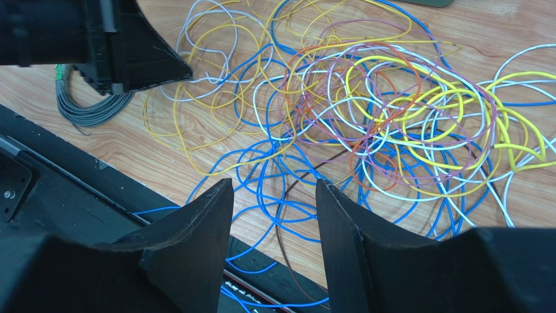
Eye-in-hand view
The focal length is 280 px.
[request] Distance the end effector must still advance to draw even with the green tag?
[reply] About 21.8 cm along the axis.
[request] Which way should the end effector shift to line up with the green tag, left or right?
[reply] Left!
